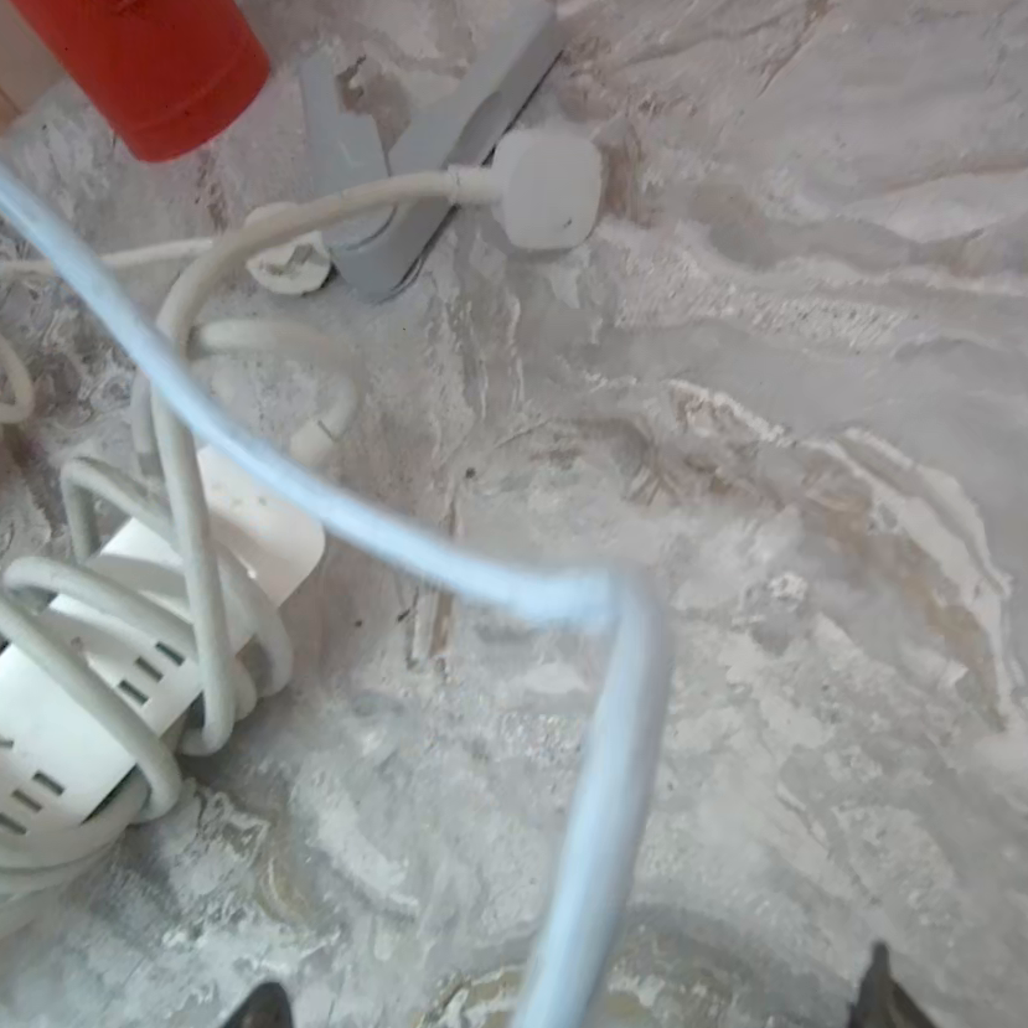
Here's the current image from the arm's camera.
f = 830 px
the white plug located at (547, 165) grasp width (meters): 0.04
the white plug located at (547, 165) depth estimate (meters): 0.28
